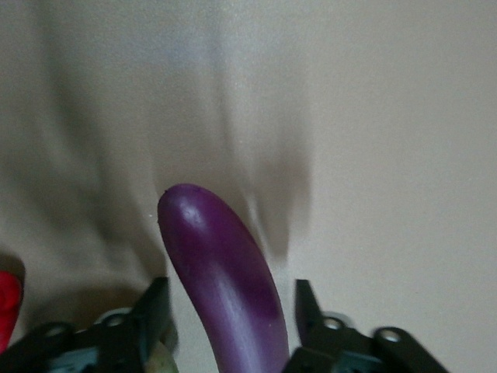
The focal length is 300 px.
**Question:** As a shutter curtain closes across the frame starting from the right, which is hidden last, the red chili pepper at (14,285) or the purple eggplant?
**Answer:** The red chili pepper.

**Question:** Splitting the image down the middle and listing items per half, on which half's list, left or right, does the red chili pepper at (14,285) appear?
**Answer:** Left.

